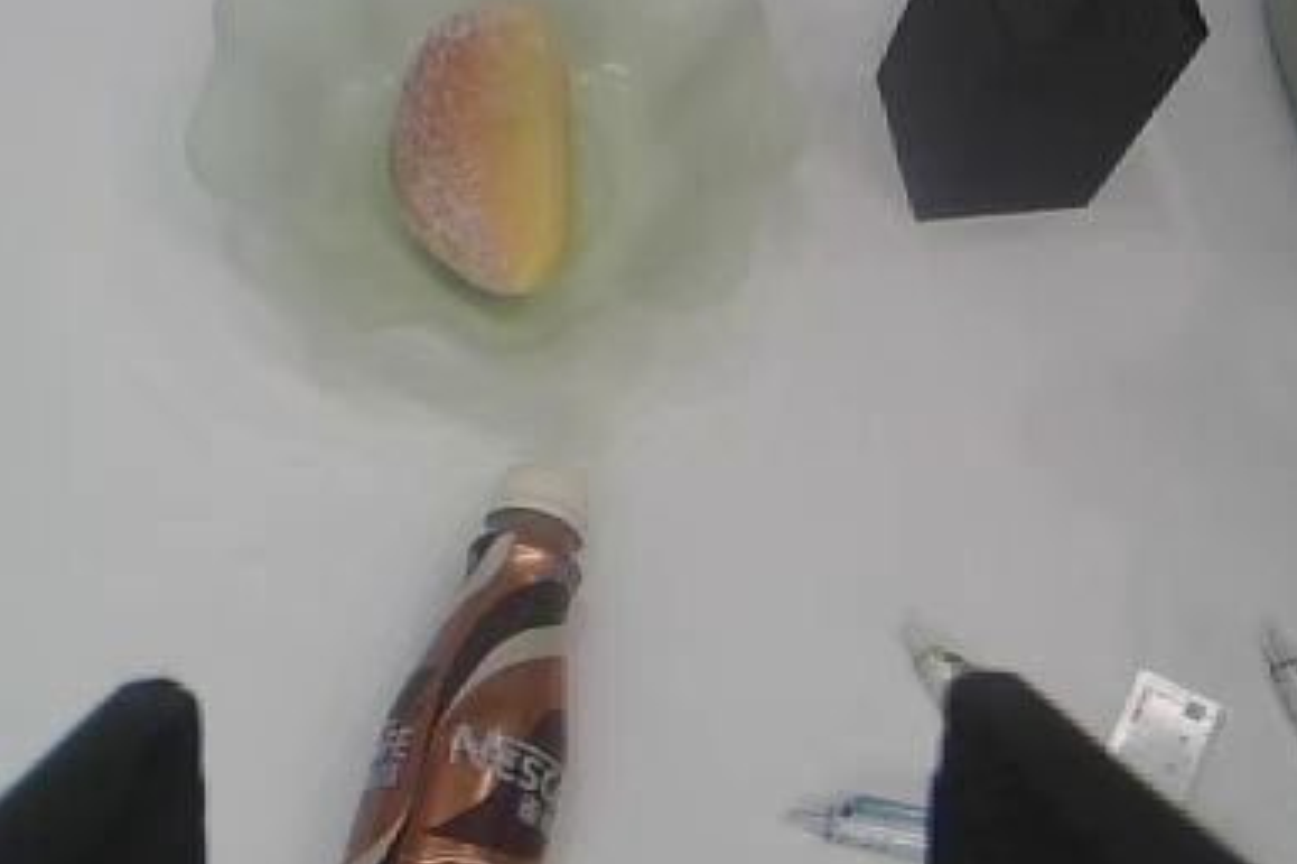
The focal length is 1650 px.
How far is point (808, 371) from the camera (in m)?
0.610
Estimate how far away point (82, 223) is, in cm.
61.7
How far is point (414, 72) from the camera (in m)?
0.600
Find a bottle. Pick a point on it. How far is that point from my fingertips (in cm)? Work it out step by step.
Where the fingertips would meet: at (568, 793), depth ≈ 12.0 cm
Bottle: at (468, 768), depth ≈ 47.7 cm
Forward = object depth - fingertip depth = 47.7 - 12.0 = 35.7 cm
Right of the fingertips ≈ -2.2 cm
Down from the fingertips ≈ 8.7 cm
Total distance = √(forward² + right² + down²) = √(35.7² + (-2.2)² + 8.7²) = 36.8 cm
